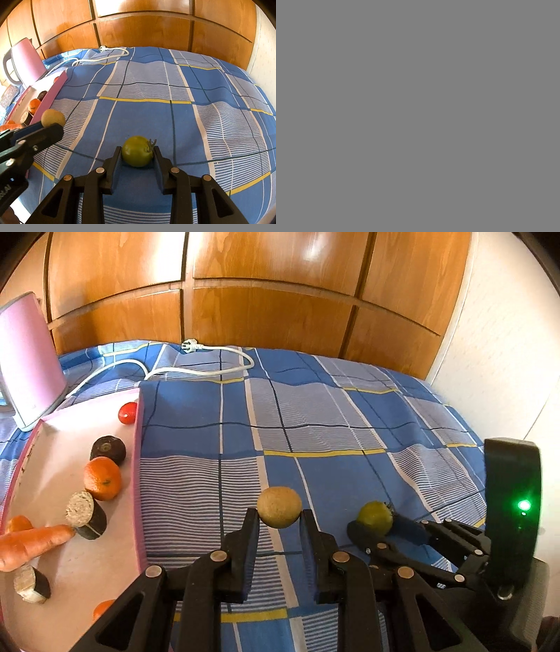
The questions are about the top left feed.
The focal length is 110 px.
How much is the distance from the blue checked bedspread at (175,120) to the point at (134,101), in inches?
2.8 inches
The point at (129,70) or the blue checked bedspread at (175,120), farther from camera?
the point at (129,70)
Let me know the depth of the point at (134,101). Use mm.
181 millimeters
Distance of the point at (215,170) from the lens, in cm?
8.8 centimeters
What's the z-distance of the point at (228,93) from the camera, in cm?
17.9 centimeters
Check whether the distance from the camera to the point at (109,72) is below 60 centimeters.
yes
